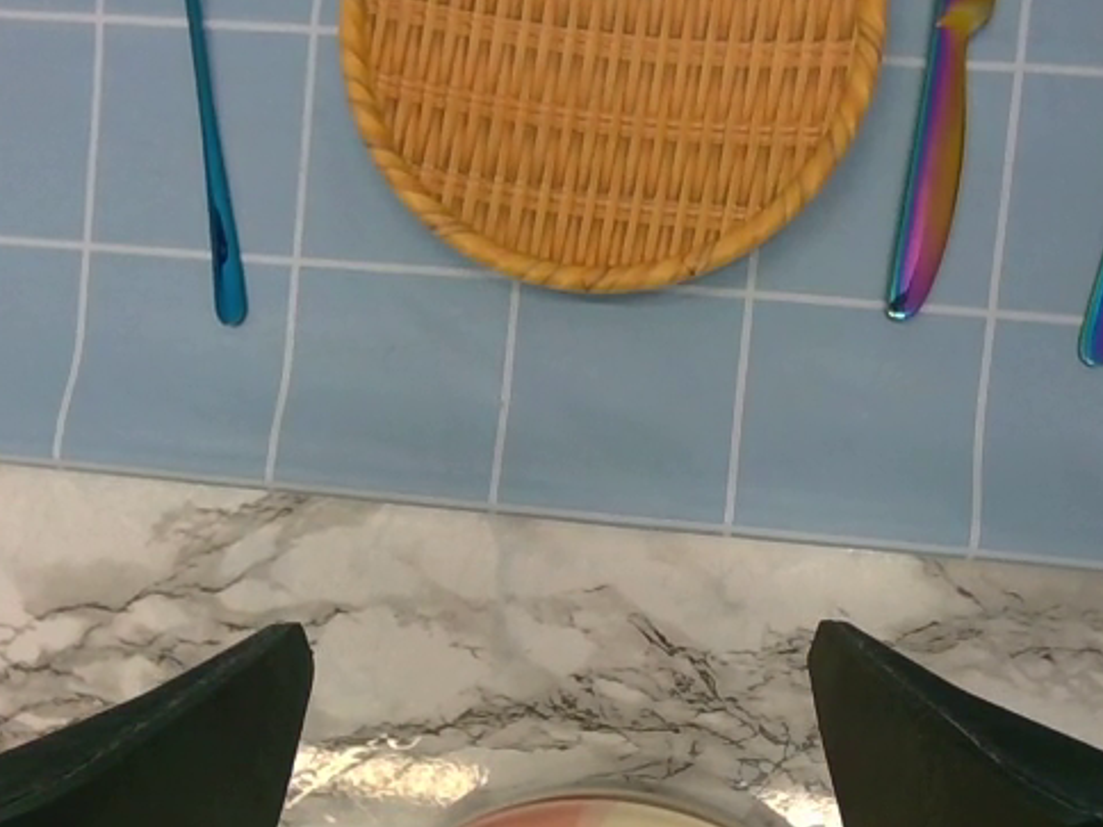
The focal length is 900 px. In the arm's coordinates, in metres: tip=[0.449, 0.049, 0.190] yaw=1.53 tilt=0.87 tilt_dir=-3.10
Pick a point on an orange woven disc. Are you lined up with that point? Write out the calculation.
Orange woven disc: pixel (598, 133)
Spot straight below the gripper: (622, 579)
Offset right in the image: about -0.005 m
Offset up in the image: about 0.153 m
Image right, in the arm's axes = (cos(yaw), sin(yaw)) = (cos(1.53), sin(1.53)) = (0.041, 0.999)
Image up, in the arm's axes = (-sin(yaw), cos(yaw)) = (-0.999, 0.041)
Move = offset right * image right + offset up * image up = -0.005 * (0.041, 0.999) + 0.153 * (-0.999, 0.041) = (-0.153, 0.001) m
New position = tip + move = (0.449, 0.049) + (-0.153, 0.001) = (0.296, 0.050) m
Length of the move = sqrt((-0.153)^2 + 0.001^2) = 0.153 m
Lined up (within 0.02 m)? 0.153 >= 0.02, so no
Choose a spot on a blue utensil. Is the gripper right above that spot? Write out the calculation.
Blue utensil: pixel (229, 281)
Spot straight below the gripper: (622, 579)
Offset right in the image: about -0.142 m
Offset up in the image: about 0.110 m
Image right, in the arm's axes = (cos(yaw), sin(yaw)) = (cos(1.53), sin(1.53)) = (0.041, 0.999)
Image up, in the arm's axes = (-sin(yaw), cos(yaw)) = (-0.999, 0.041)
Move = offset right * image right + offset up * image up = -0.142 * (0.041, 0.999) + 0.110 * (-0.999, 0.041) = (-0.116, -0.137) m
New position = tip + move = (0.449, 0.049) + (-0.116, -0.137) = (0.333, -0.088) m
Length of the move = sqrt((-0.116)^2 + (-0.137)^2) = 0.180 m
Lined up (within 0.02 m)? 0.180 >= 0.02, so no
